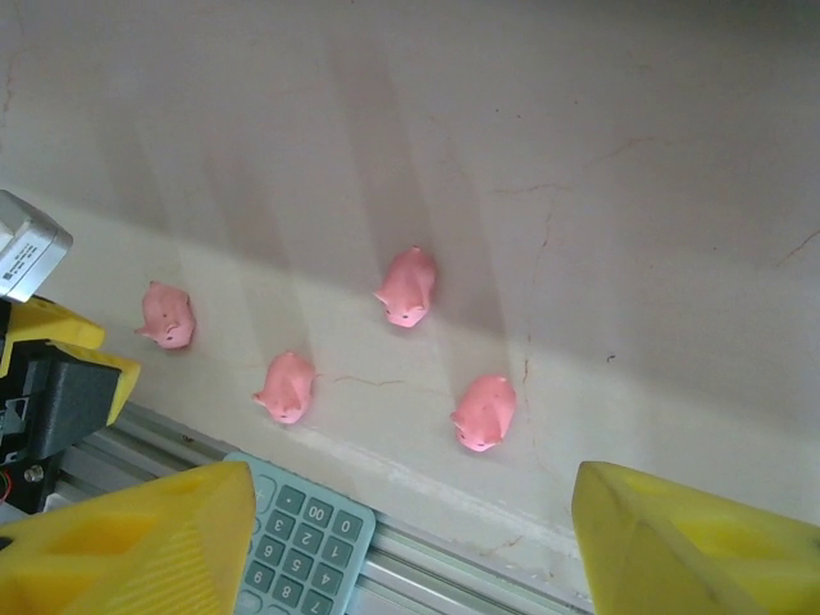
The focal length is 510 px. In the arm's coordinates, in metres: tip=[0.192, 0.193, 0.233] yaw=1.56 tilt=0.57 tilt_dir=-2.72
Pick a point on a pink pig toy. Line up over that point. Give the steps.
Pink pig toy: pixel (482, 419)
Going straight down, the gripper lands at: (503, 381)
Offset right in the picture ≈ -0.012 m
Offset up in the picture ≈ -0.021 m
Picture right, in the arm's axes = (cos(yaw), sin(yaw)) = (cos(1.56), sin(1.56)) = (0.011, 1.000)
Picture up, in the arm's axes = (-sin(yaw), cos(yaw)) = (-1.000, 0.011)
Move = offset right · picture right + offset up · picture up = -0.012 · (0.011, 1.000) + (-0.021) · (-1.000, 0.011) = (0.021, -0.012) m
New position = tip + move = (0.192, 0.193) + (0.021, -0.012) = (0.213, 0.181) m
Distance to move = √(0.021² + (-0.012)²) = 0.024 m
Lined up to begin with (within 0.02 m)? 0.024 ≥ 0.02, so no
